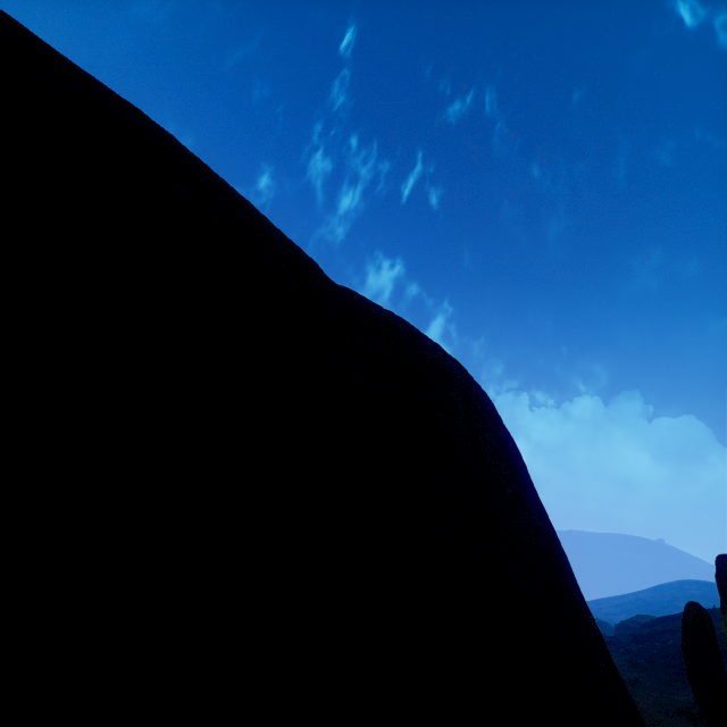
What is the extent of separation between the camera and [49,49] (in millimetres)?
1502

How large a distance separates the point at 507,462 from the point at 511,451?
0.33 metres

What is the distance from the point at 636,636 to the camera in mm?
27547

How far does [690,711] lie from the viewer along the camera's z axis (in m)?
12.8

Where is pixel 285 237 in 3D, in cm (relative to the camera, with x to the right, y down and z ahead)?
(-47, -76, 221)

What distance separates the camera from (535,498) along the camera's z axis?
333 centimetres

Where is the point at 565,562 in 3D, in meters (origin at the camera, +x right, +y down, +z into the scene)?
(1.72, 1.70, 3.11)

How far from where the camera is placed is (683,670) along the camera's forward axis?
20234 millimetres

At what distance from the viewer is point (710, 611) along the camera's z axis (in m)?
28.9

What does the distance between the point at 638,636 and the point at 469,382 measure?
36602 mm

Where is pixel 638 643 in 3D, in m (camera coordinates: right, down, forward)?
(19.82, 20.15, 26.16)

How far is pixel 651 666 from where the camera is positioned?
22.0m

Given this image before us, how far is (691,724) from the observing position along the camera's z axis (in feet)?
38.7

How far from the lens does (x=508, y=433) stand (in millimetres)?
3789
